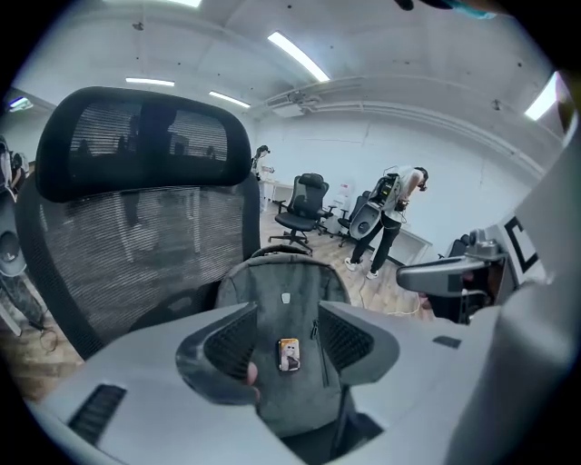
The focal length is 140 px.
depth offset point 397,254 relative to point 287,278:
77.0 inches
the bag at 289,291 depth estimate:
11.5 inches
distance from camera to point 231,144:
8.8 inches
